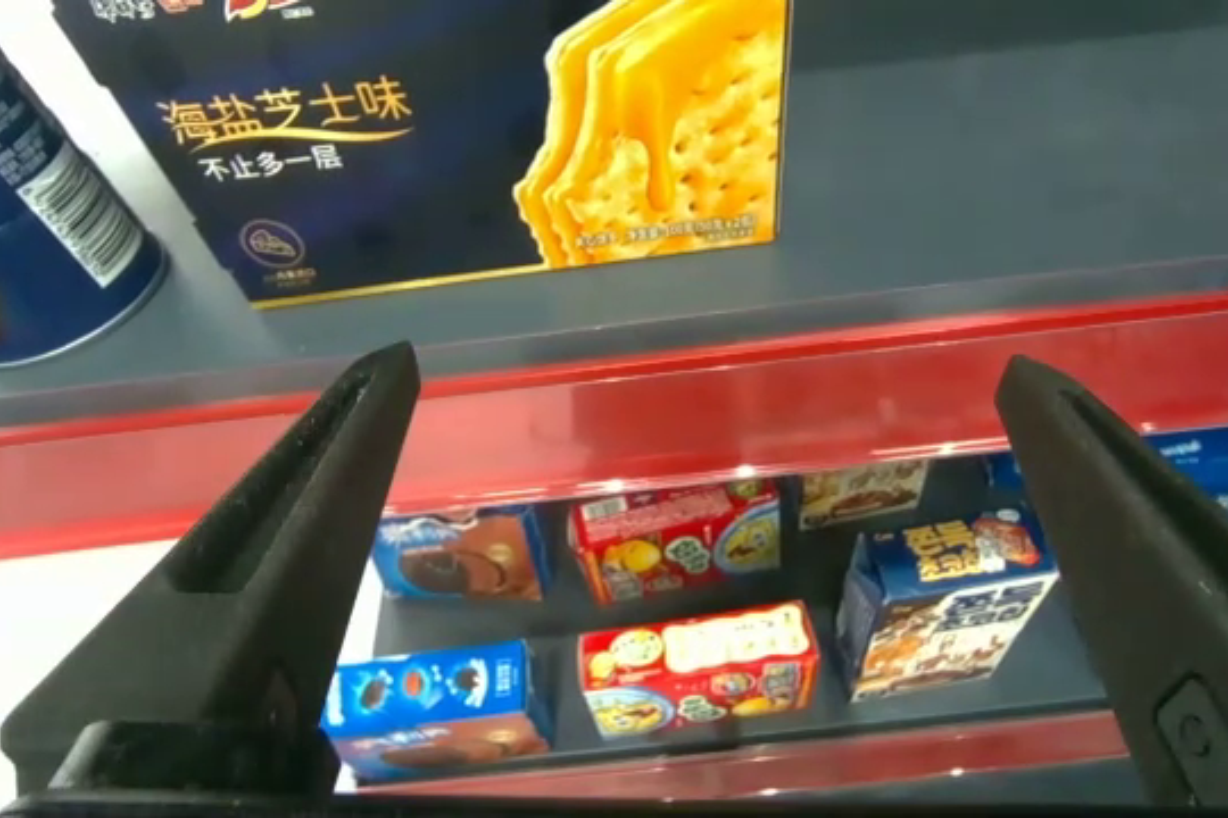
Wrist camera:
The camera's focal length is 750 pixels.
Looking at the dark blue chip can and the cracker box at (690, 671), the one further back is the cracker box.
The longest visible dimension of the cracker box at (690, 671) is 145 millimetres.
